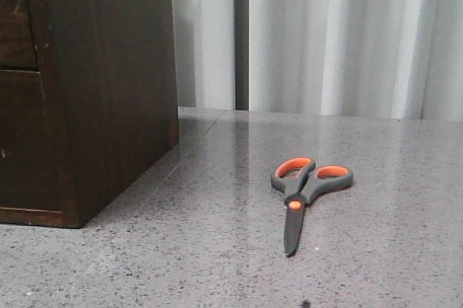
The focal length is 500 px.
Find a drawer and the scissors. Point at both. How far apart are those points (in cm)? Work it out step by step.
Drawer: pixel (13, 160), depth ≈ 35.1 cm
Scissors: pixel (302, 187), depth ≈ 46.9 cm
Difference in the image plane ≈ 20.3 cm
Depth difference = 46.9 − 35.1 = 11.8 cm
Straight-line distance = √(difference in the image plane² + depth difference²) = √(20.3² + 11.8²) = 23.5 cm
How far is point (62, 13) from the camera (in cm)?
32.5
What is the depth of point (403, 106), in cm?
76.5
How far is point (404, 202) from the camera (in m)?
0.461
